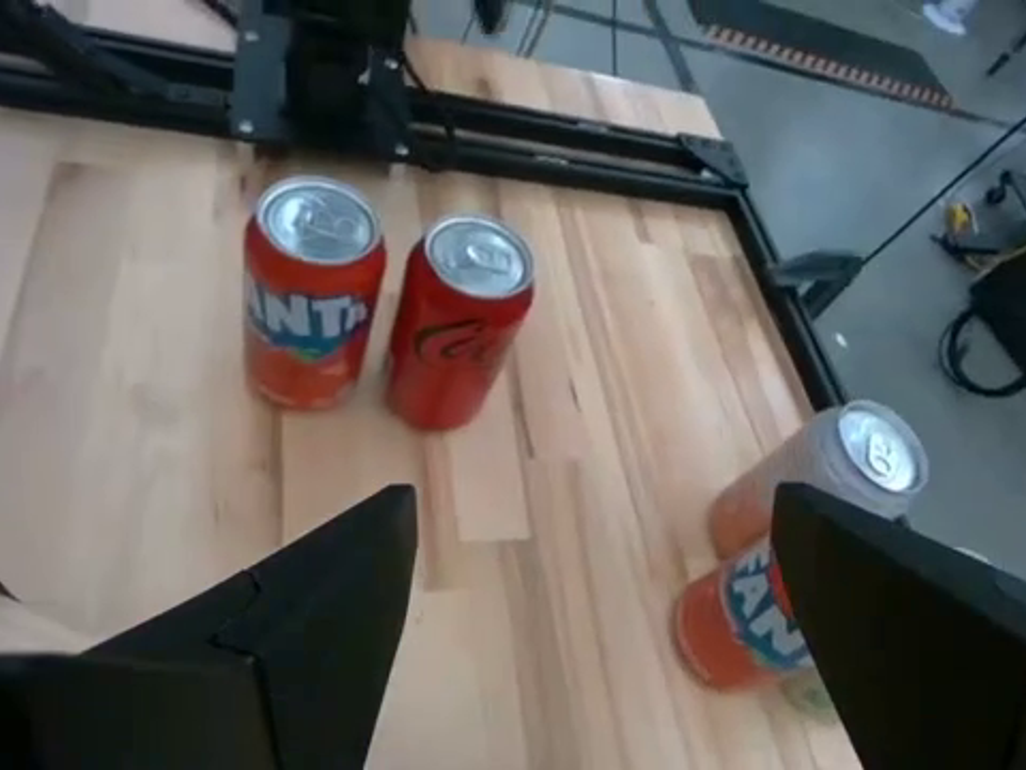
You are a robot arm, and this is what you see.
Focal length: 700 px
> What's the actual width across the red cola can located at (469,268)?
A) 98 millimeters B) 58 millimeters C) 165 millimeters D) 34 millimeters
B
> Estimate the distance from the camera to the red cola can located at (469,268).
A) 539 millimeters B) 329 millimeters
B
